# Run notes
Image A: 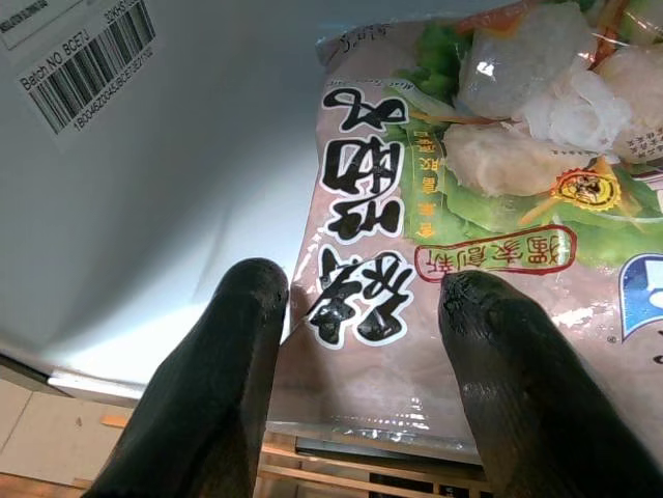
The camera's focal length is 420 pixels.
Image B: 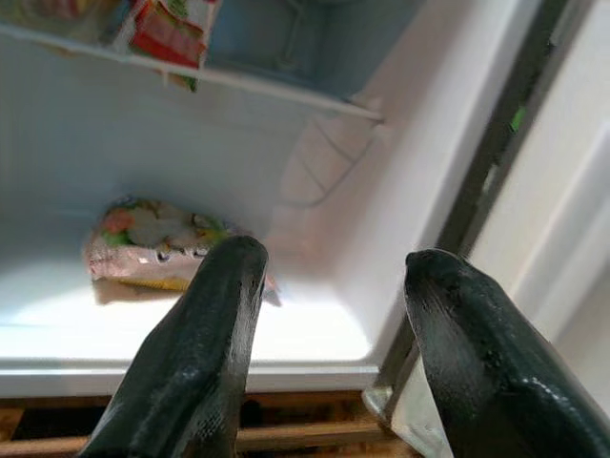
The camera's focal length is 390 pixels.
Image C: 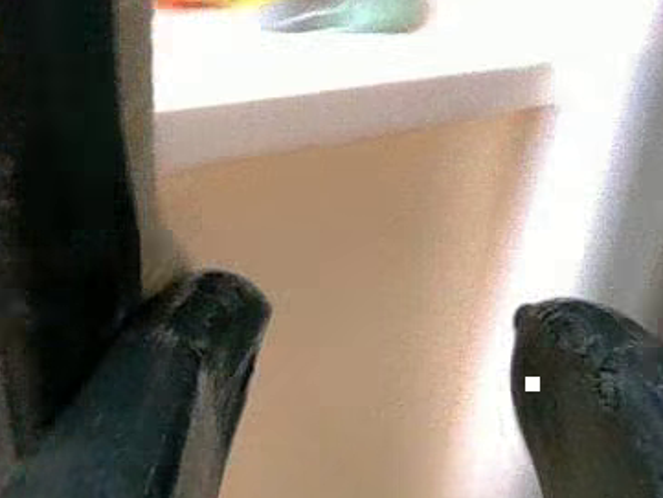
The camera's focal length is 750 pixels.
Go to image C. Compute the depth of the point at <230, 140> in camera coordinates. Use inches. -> 16.5 inches
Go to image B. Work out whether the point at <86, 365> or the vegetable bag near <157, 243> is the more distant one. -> the vegetable bag near <157, 243>
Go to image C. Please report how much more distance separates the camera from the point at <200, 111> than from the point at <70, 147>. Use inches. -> 12.9 inches
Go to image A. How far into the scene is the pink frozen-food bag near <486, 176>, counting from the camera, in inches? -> 4.6 inches
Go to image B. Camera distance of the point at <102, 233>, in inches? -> 13.6 inches
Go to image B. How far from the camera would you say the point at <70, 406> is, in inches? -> 10.9 inches
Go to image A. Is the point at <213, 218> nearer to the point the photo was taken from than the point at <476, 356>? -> no
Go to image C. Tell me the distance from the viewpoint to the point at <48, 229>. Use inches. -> 2.9 inches
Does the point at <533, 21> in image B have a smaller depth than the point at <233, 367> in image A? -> no
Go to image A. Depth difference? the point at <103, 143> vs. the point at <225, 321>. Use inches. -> 3.0 inches
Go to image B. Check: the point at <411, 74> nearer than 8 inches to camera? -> no
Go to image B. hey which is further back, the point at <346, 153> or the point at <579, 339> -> the point at <346, 153>
